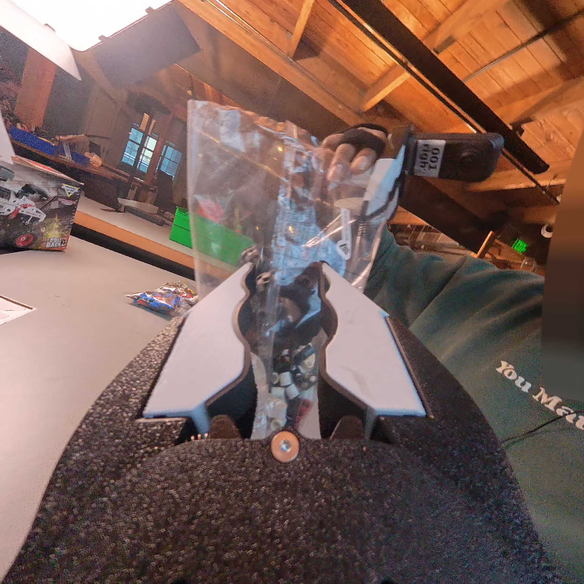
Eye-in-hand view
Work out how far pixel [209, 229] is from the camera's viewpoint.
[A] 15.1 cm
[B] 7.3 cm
A
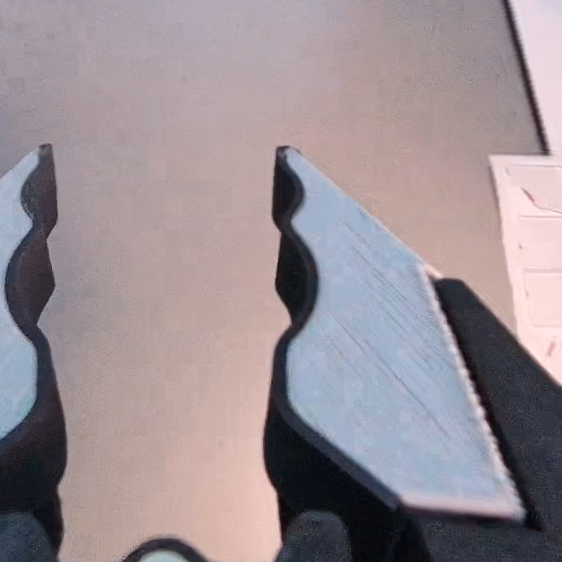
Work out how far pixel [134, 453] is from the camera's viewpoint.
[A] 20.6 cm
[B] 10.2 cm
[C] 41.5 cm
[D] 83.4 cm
A
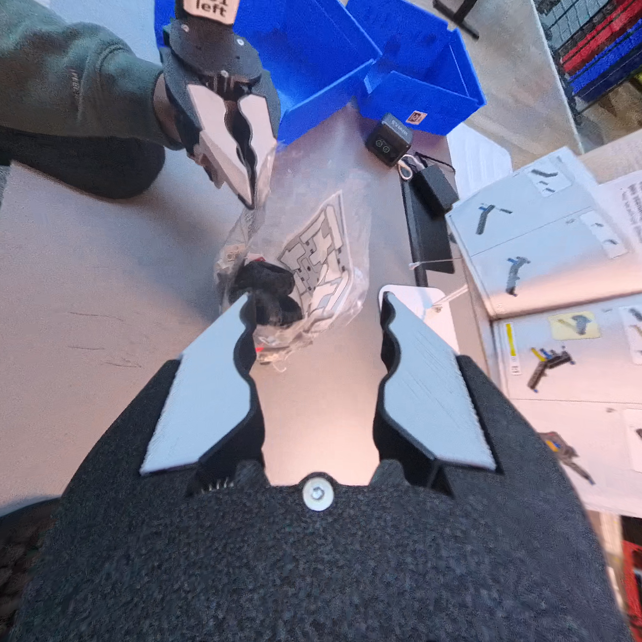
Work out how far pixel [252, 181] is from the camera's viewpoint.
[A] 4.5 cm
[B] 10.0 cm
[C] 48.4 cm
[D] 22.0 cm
D
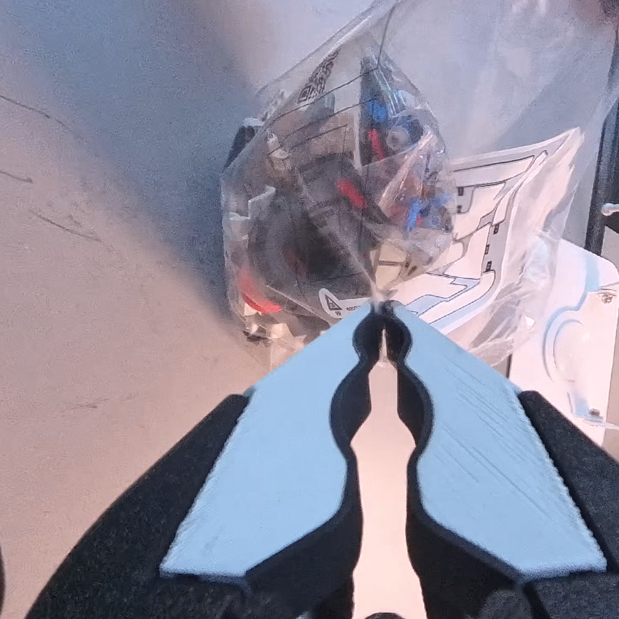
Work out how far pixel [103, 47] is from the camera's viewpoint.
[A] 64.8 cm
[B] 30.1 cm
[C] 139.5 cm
B
